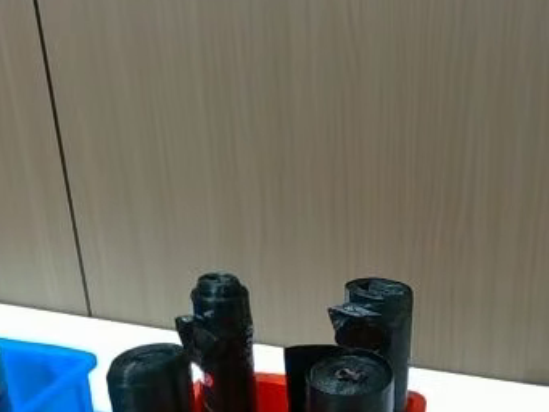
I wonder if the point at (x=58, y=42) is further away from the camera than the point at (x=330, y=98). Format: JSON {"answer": true}
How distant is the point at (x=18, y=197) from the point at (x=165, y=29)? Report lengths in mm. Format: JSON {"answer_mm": 284}
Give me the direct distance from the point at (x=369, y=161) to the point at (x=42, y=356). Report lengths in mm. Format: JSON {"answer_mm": 337}
